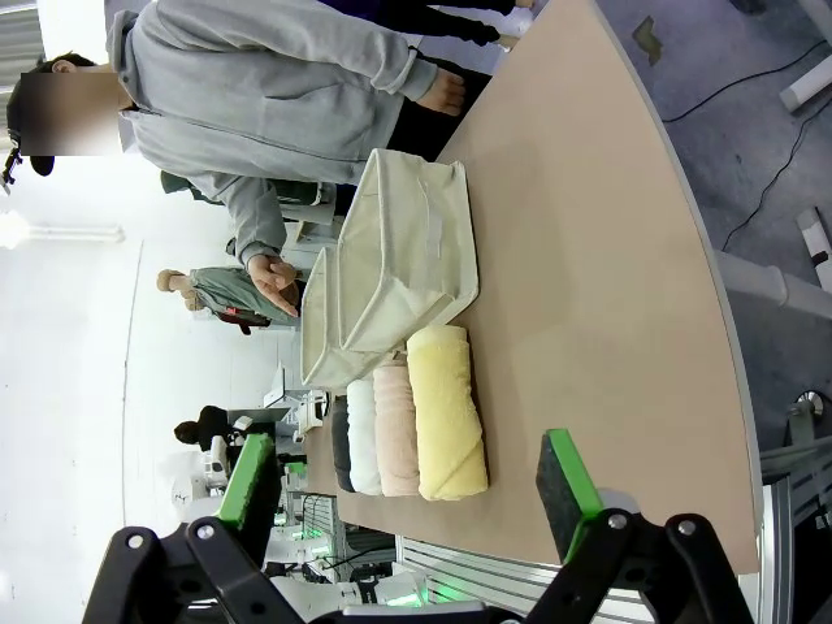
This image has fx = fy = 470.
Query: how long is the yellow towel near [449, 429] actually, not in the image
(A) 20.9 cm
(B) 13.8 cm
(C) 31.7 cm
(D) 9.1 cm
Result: A
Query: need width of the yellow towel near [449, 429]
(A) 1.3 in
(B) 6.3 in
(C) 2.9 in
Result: C
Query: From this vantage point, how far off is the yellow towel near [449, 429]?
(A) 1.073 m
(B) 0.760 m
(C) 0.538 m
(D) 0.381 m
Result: C
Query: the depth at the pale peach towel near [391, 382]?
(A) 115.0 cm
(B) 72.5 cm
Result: B
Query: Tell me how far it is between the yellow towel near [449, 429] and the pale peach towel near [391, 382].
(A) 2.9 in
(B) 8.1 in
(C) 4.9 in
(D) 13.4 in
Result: B
